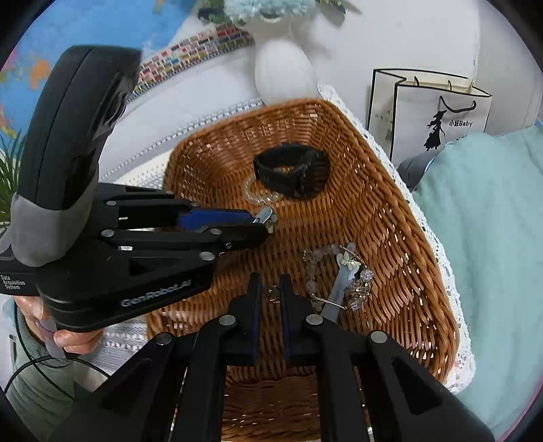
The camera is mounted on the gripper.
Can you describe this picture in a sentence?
A hand-held black gripper reaches into a brown woven basket holding a few small items, including a beaded loop and a black ring-shaped object, with a white vase and a teal cloth nearby.
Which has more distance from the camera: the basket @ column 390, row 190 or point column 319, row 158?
Point column 319, row 158 is more distant.
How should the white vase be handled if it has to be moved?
Gently, keeping it upright.
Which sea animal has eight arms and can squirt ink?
An octopus.
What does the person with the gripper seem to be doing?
Picking up or placing small accessories.
